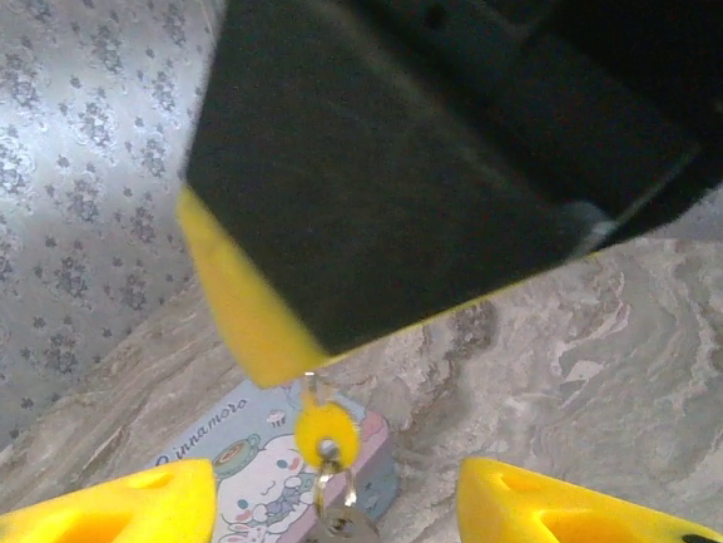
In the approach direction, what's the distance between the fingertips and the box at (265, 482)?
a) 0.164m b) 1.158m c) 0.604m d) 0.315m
a) 0.164m

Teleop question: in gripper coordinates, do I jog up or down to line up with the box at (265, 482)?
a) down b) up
a) down

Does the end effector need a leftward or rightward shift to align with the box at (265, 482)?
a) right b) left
b) left

